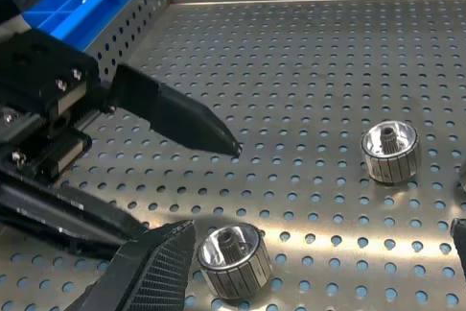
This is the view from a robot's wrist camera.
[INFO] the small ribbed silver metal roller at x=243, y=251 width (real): 3 centimetres
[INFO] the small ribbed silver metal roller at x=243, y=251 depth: 20 centimetres
